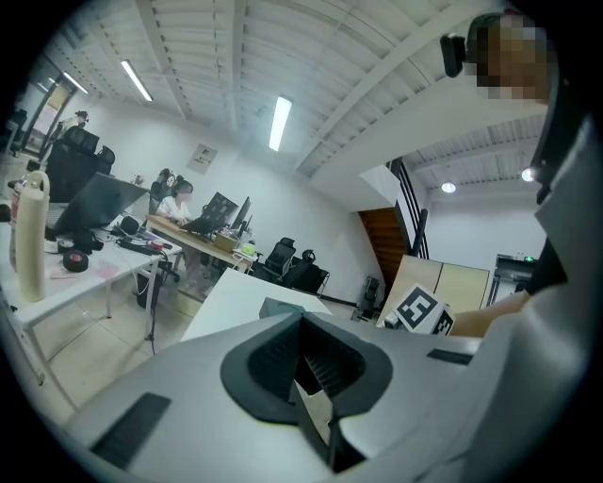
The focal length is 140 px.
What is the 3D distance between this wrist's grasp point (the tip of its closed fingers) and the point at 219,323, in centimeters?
41.5

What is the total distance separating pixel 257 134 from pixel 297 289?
4278mm

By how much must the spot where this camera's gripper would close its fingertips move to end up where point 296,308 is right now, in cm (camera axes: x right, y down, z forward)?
(-3.9, 21.7, 42.2)

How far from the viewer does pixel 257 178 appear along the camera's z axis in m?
3.514

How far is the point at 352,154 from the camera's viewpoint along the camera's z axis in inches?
93.39

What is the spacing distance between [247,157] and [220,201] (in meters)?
2.871

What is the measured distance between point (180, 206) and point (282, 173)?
2.831 metres

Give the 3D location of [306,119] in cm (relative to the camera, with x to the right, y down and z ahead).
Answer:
(4.8, -233.2, 225.2)

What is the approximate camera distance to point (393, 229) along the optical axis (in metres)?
4.161

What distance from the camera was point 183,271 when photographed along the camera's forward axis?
2084mm

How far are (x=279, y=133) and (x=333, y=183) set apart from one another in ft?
5.950

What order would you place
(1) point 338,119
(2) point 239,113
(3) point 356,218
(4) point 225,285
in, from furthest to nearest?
(3) point 356,218, (2) point 239,113, (1) point 338,119, (4) point 225,285

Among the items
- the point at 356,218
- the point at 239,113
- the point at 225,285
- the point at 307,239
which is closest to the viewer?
the point at 225,285

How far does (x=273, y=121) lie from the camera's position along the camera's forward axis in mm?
1921

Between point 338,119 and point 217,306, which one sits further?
point 338,119

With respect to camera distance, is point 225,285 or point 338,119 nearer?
point 225,285

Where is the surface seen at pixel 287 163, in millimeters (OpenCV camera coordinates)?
(-478, -2242, 3846)

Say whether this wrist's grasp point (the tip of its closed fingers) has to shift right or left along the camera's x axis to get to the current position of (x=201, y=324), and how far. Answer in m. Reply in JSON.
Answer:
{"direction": "left", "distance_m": 0.294}

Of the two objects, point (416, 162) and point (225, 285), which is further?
point (416, 162)

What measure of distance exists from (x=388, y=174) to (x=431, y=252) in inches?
208.57

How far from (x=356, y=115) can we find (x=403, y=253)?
3.994 metres

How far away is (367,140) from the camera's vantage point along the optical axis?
1.944 meters

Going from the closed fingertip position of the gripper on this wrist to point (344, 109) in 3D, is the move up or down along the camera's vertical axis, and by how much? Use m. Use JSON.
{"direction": "up", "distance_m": 1.936}

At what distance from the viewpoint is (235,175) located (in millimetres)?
3243

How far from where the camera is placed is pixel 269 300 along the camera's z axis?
510 millimetres

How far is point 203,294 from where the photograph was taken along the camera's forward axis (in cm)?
137.0

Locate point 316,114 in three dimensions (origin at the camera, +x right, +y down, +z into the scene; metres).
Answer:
(0.215, -2.277, 2.074)
